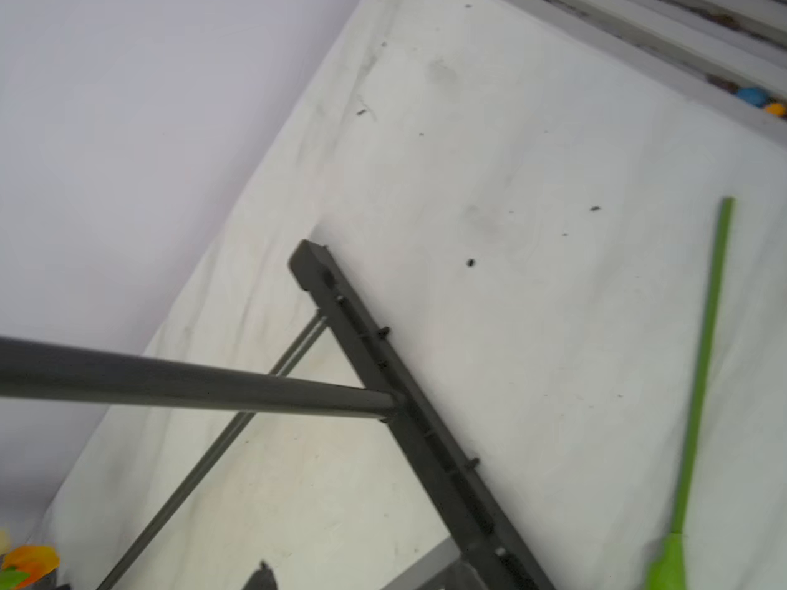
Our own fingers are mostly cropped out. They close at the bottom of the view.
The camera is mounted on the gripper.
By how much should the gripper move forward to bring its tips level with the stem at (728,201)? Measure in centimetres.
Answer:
14.1 cm
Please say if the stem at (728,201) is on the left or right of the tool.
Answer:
Right
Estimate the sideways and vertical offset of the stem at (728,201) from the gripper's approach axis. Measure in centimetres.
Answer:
17.0 cm right, 5.8 cm up
